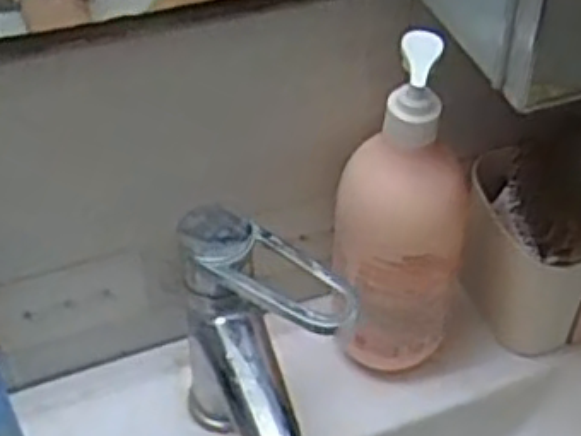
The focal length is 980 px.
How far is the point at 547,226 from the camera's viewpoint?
546 mm

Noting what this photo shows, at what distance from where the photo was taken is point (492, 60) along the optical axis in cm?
50.1

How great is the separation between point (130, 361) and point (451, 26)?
32.7 centimetres

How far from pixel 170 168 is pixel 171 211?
34mm

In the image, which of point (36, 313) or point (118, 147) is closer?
point (118, 147)

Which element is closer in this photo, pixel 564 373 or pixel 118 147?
pixel 118 147

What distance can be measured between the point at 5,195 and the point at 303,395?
0.744ft

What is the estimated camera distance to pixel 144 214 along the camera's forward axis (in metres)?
0.61

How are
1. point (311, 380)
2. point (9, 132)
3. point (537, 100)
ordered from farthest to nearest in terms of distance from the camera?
point (311, 380)
point (9, 132)
point (537, 100)

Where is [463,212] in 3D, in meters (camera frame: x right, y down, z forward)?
(0.104, -0.003, 0.582)

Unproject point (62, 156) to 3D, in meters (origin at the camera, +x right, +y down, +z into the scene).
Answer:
(-0.125, -0.034, 0.559)

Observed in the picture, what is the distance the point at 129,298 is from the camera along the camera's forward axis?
2.129 ft

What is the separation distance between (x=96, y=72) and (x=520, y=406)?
1.191 ft

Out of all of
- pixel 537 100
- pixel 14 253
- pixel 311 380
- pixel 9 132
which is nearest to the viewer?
pixel 537 100

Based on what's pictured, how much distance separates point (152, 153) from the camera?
0.58 m

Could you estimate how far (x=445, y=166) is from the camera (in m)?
0.56

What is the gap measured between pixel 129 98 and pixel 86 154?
0.05 meters

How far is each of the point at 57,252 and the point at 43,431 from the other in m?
0.13

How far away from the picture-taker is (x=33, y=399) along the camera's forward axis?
66.7 cm

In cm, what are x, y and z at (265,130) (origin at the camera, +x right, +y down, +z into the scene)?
(-1.4, -5.2, 58.8)

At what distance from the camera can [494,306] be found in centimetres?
76.0

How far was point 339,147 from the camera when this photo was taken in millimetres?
611
